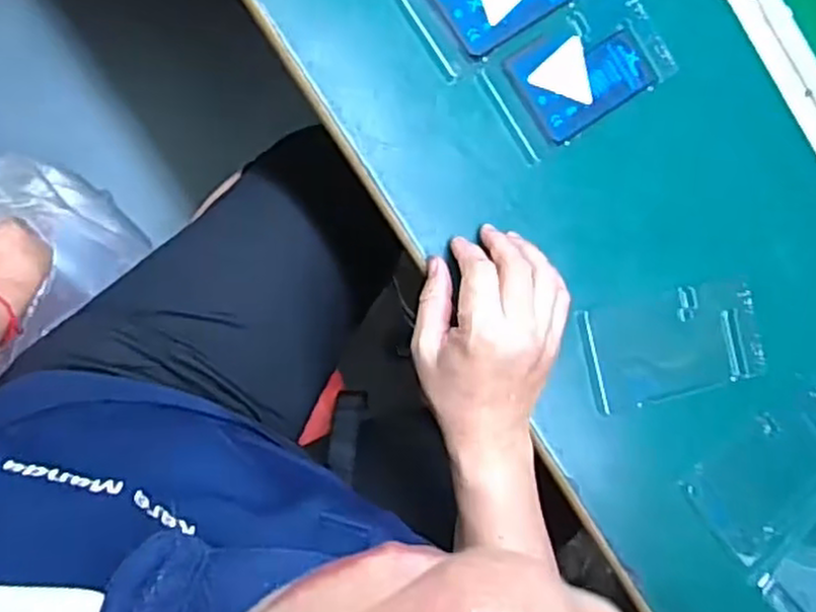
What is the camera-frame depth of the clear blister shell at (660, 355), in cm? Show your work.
Edge pixels: (587, 366), (757, 322)
Real span across the line of sight ~ 12.1 cm
Apparent span = sqrt((757 - 587)**2 + (366 - 322)**2) = 176 px
Focal length ~ 750 px
Distance from the camera = focal length * real span / apparent span = 750 * 12.1 / 176 = 51.6 cm
